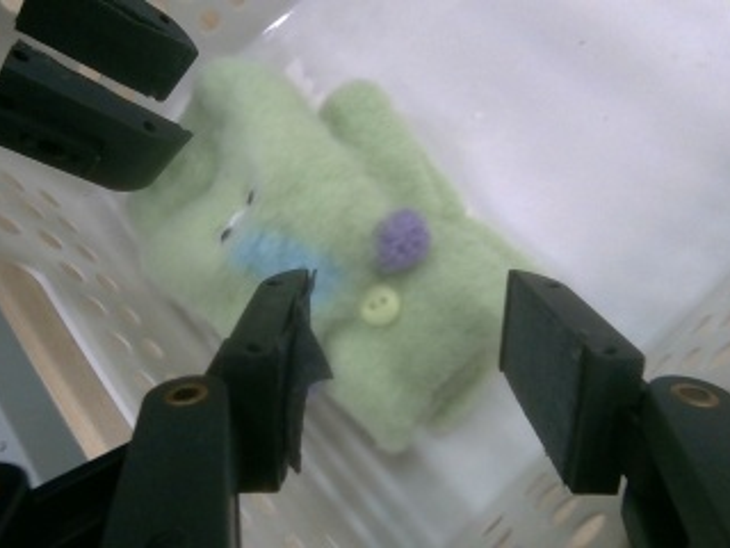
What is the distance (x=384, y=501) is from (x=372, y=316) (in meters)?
0.063

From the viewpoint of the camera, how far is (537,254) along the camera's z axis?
6.54 inches

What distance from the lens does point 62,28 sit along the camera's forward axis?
0.130m

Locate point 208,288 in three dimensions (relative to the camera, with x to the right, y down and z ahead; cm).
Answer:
(-4.1, 0.4, 13.0)

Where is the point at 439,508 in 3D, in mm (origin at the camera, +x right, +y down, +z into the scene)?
(22, 71, 150)

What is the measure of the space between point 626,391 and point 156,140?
4.35 inches

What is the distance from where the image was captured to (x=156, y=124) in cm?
12.0

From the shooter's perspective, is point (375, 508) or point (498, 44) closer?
point (375, 508)

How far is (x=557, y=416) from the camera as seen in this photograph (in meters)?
0.076

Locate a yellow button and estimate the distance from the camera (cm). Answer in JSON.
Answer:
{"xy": [379, 304], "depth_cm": 13.3}

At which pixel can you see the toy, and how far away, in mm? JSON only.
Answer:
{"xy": [336, 252], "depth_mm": 123}

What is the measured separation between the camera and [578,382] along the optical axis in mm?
70

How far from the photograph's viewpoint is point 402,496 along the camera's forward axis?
0.503ft

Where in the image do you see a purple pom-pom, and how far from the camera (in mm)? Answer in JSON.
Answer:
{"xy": [402, 238], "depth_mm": 126}

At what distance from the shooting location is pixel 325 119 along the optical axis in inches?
5.81

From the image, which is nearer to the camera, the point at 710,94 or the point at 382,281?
the point at 382,281

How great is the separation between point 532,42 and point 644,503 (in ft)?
0.563

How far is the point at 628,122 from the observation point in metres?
0.171

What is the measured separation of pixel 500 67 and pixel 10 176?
17.7 centimetres

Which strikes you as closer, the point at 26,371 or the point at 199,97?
the point at 26,371
